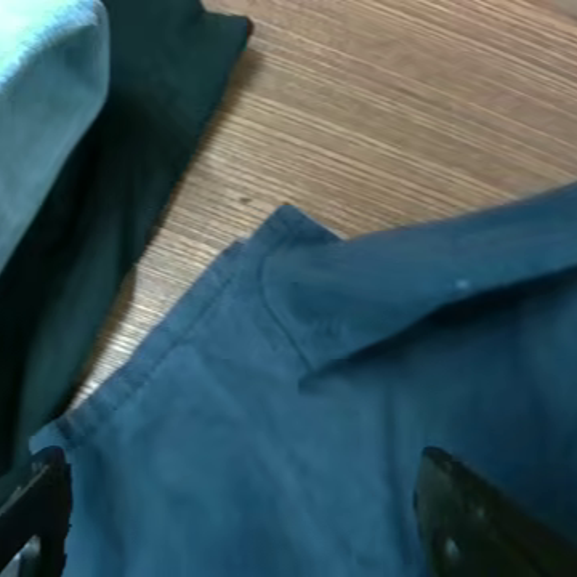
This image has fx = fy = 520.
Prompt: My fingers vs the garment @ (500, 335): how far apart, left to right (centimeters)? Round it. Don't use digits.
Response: Right by eleven centimetres.

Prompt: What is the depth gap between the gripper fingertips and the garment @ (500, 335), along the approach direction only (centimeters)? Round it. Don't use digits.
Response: Eleven centimetres.

